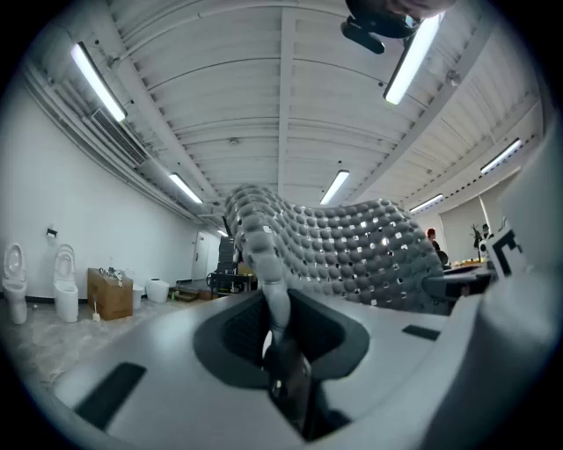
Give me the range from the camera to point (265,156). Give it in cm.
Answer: about 207.7 cm
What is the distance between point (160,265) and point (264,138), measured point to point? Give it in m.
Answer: about 3.763 m
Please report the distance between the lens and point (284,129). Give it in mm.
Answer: about 1474 mm
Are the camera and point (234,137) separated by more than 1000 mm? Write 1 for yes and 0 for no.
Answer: 1
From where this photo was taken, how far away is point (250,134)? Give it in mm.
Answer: about 1653 mm
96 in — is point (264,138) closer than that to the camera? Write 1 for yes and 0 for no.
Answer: 1
